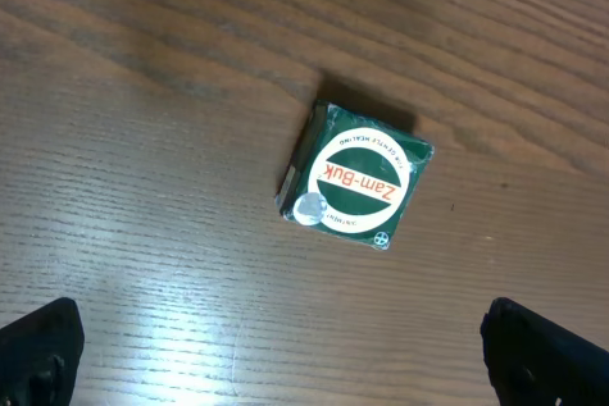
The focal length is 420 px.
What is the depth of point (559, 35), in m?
0.249
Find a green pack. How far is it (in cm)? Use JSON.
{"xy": [359, 162], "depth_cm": 21.0}
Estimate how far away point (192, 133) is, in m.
0.213
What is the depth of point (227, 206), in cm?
22.7
